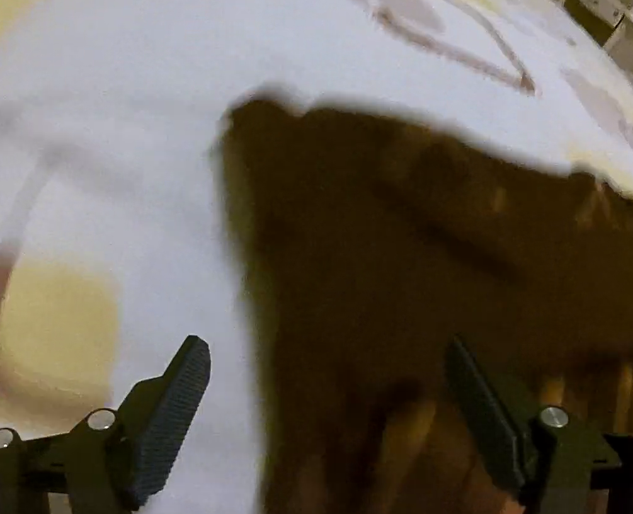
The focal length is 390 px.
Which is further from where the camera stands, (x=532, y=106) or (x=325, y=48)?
(x=532, y=106)

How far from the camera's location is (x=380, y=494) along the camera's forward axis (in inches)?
5.09

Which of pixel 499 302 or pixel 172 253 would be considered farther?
pixel 499 302

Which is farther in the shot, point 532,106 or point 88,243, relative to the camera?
point 532,106

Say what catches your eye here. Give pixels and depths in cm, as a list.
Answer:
- bare sheet [74, 120]: 18.1 cm
- brown garment [420, 258]: 19.3 cm

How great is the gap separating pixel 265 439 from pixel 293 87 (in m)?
0.215

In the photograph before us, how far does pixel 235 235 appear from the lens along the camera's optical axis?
0.581ft

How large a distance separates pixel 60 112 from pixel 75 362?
0.488ft

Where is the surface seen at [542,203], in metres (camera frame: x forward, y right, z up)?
(0.257, 0.173, 0.039)

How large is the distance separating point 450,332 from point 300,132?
0.448 feet

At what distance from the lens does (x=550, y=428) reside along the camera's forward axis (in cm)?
6.5

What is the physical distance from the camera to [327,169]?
20.4 centimetres

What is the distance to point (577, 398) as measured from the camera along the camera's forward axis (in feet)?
0.581

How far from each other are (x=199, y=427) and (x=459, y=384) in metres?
0.094

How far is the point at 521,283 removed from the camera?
20.7 centimetres

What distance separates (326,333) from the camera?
0.518 ft

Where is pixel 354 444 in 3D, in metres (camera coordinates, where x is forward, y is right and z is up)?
(0.137, 0.014, -0.073)

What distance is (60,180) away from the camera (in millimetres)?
161
